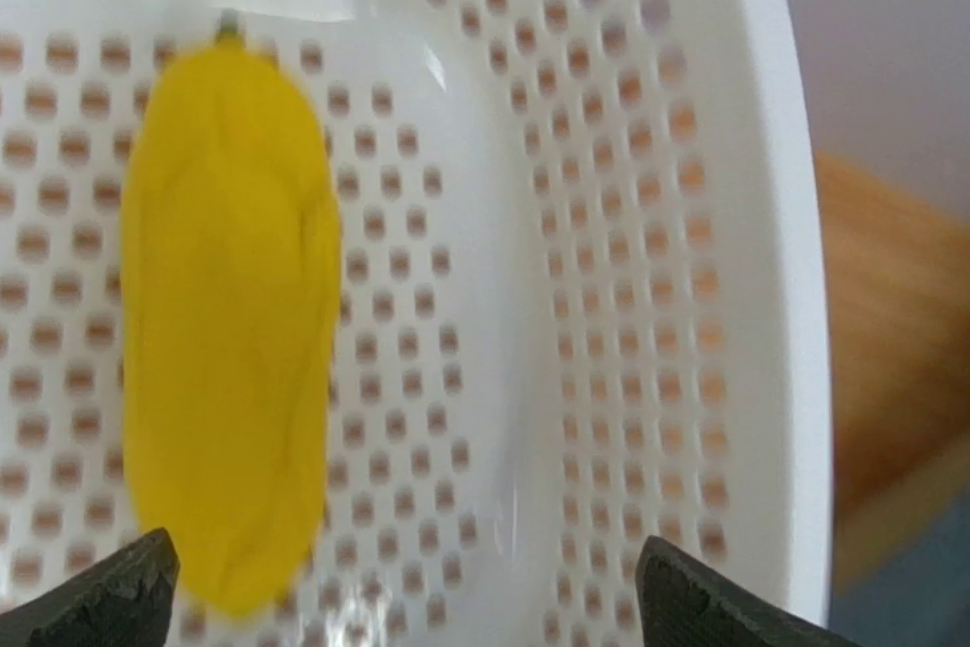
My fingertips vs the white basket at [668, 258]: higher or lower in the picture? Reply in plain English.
The fingertips are lower in the picture.
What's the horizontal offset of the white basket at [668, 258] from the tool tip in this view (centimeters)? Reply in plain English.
Probably 5.9 cm right.
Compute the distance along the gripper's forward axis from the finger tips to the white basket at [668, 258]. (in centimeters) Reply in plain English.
Roughly 7.7 cm.
